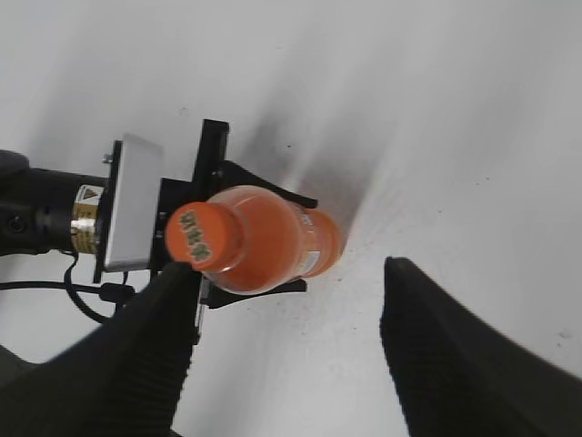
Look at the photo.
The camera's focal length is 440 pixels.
Q1. If I'm looking through this camera, how far away is the spot at pixel 515,404? Answer in a sentence.
A1. The spot at pixel 515,404 has a depth from the camera of 6.1 centimeters.

Q2. Tell me if the spot at pixel 462,268 is nearer to the camera than 100 centimeters.
A2. Yes.

Q3. Along the optical axis, what's the offset from the spot at pixel 236,222 to the spot at pixel 454,220? Answer in a sentence.
A3. From the viewpoint, the spot at pixel 454,220 is farther than the spot at pixel 236,222 by approximately 19.2 centimeters.

Q4. Determine the distance from the spot at pixel 236,222 to the spot at pixel 260,221. Answer in a sentence.
A4. A straight line from the spot at pixel 236,222 to the spot at pixel 260,221 would be 2.1 centimeters long.

Q5. From the camera, how far is the spot at pixel 260,221? Answer in a sentence.
A5. From the look of it, the spot at pixel 260,221 is 21.6 centimeters from the camera.

Q6. Give me the direct distance from the spot at pixel 454,220 to the spot at pixel 462,268. Answer in a sentence.
A6. The distance from the spot at pixel 454,220 to the spot at pixel 462,268 is 4.1 centimeters.

Q7. What's the distance between the spot at pixel 299,37 and the spot at pixel 515,404? Answer in a sentence.
A7. In the real scene, the spot at pixel 299,37 and the spot at pixel 515,404 are separated by 42.7 centimeters, point to point.

